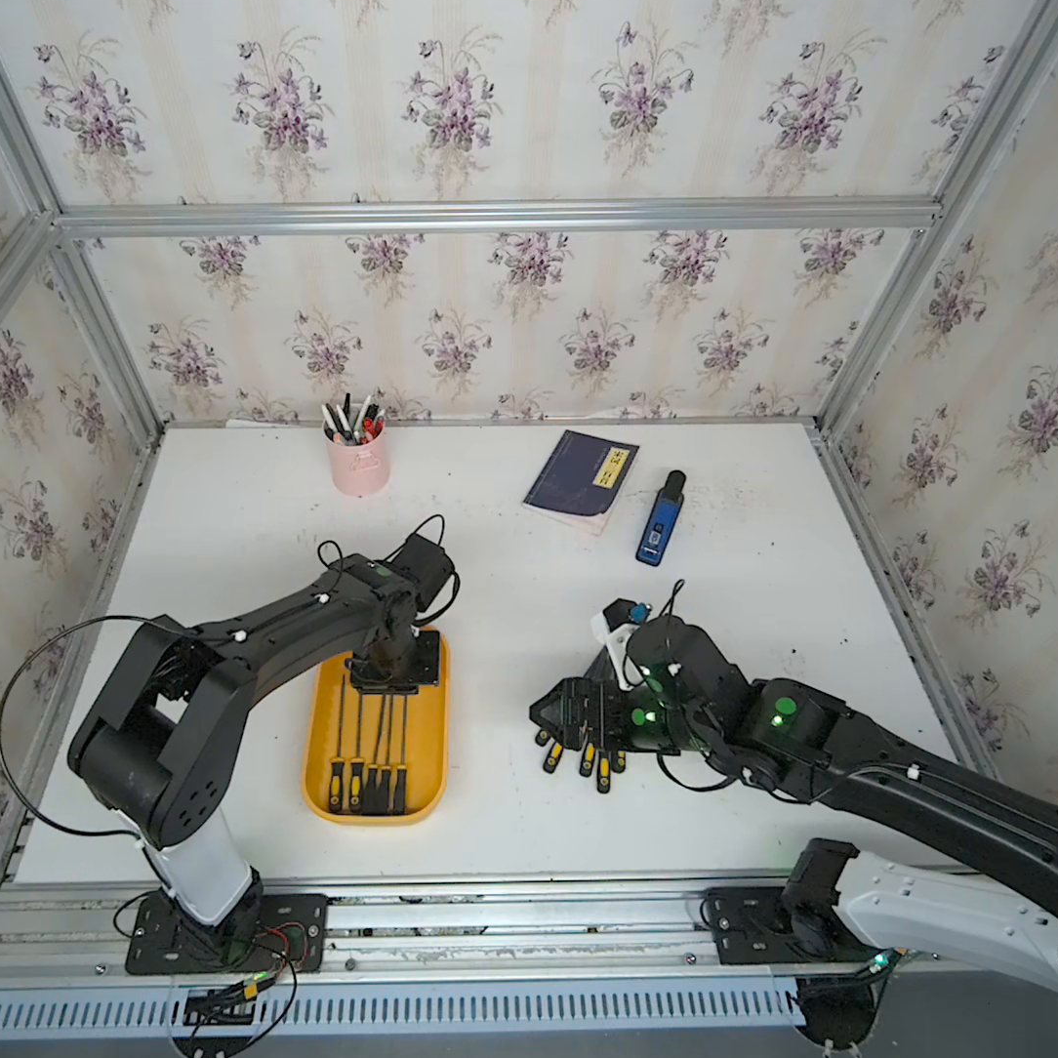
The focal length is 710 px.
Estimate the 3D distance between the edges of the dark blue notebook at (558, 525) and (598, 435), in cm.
19.4
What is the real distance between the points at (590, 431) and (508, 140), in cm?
50.0
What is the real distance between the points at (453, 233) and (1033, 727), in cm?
97.3
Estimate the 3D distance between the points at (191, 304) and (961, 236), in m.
1.092
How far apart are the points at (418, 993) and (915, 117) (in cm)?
116.5
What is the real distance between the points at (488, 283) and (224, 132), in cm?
40.7
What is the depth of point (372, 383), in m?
1.209
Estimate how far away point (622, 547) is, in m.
1.068
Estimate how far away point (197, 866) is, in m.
0.567
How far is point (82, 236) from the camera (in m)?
0.973
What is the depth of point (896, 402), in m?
1.111
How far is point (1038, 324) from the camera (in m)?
0.846
